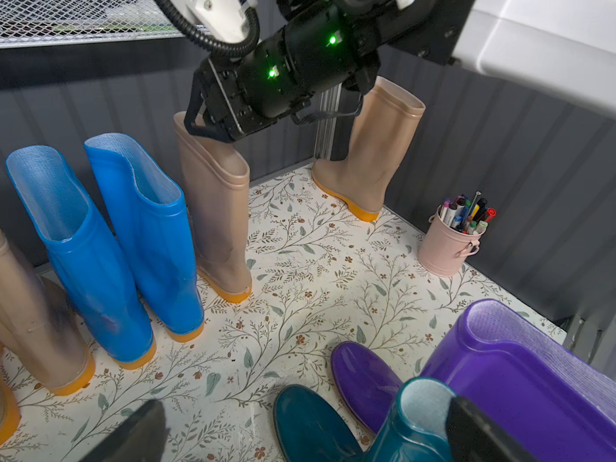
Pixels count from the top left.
Someone behind the camera is looking at the purple boot near (603, 439). Which way should they turn their head to see the bright blue rain boot near (89, 264), left or right? Format: JSON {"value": "left"}
A vertical partition drawn in the image halfway between the purple boot near (603, 439) and the bright blue rain boot near (89, 264) splits the picture in two. Which part holds the bright blue rain boot near (89, 264): right or left? Format: JSON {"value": "left"}
